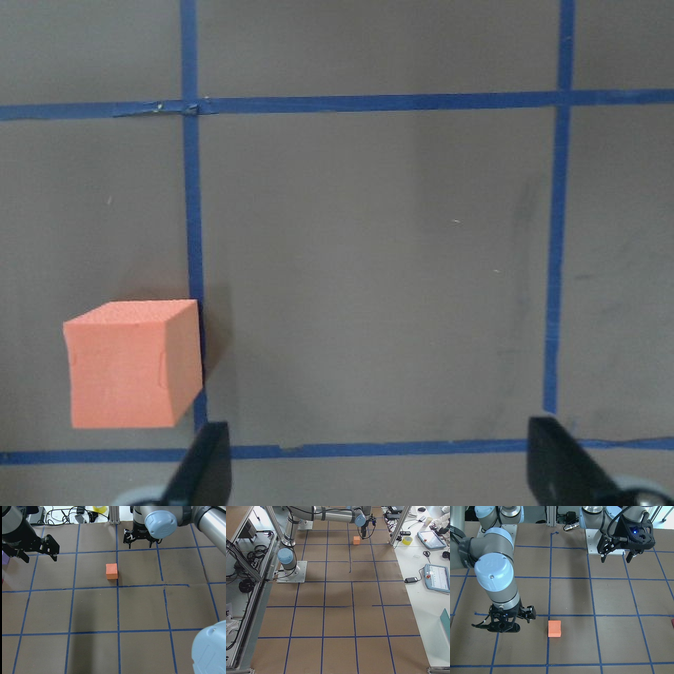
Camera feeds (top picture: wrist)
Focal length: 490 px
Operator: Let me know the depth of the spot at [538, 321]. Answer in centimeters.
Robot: Approximately 33.3 cm
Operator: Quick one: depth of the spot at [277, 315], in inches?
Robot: Approximately 13.1 in
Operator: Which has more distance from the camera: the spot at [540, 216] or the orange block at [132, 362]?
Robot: The spot at [540, 216]
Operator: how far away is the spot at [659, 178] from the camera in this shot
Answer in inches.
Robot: Approximately 12.7 in
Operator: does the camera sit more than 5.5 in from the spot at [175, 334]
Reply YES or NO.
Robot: YES
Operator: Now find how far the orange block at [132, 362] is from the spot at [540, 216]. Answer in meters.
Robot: Approximately 0.268 m
